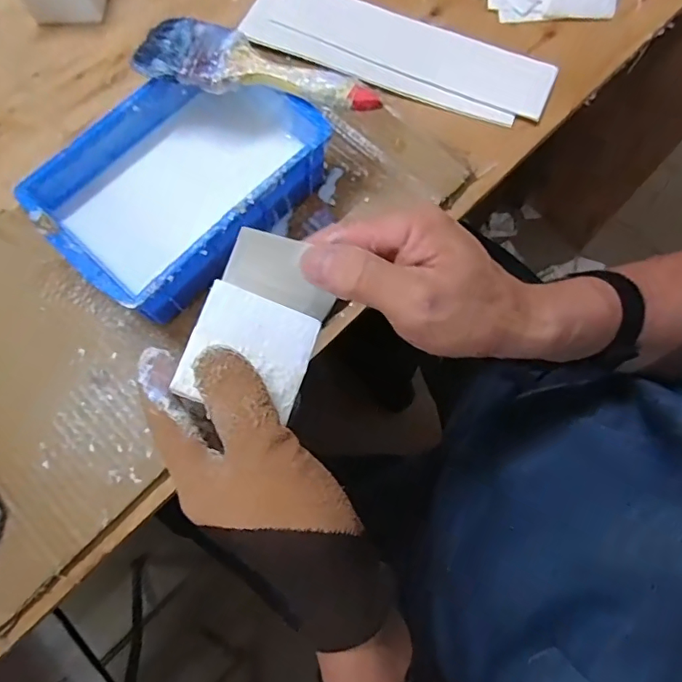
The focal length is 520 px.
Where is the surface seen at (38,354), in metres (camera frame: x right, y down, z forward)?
(-0.236, 0.011, 0.404)

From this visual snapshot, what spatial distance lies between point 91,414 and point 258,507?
201mm

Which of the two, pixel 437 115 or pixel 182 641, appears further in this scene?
pixel 182 641

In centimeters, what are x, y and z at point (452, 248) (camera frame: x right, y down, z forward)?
(5.9, -4.9, 27.9)

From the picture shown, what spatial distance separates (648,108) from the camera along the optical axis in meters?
0.890

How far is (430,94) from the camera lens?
46.6 cm

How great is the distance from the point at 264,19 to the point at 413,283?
0.361 m

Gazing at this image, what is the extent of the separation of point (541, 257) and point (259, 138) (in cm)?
105.0

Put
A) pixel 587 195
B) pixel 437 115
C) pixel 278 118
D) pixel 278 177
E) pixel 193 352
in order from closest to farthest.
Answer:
pixel 193 352 → pixel 278 177 → pixel 278 118 → pixel 437 115 → pixel 587 195

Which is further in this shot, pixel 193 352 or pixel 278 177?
pixel 278 177

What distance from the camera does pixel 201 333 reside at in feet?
0.922

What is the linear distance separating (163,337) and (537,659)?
0.324 m

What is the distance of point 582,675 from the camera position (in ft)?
0.771

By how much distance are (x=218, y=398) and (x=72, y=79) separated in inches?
15.94

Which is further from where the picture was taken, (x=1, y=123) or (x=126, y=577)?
(x=126, y=577)

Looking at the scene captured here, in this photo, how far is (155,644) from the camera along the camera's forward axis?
960 mm

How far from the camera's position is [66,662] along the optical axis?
57.2cm

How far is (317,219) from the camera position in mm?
430

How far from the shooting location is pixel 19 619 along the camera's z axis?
1.157 ft

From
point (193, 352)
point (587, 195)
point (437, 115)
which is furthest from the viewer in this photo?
point (587, 195)

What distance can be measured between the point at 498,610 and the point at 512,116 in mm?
391

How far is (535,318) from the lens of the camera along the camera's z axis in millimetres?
298

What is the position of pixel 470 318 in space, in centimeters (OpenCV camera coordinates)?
(6.8, -1.2, 27.7)
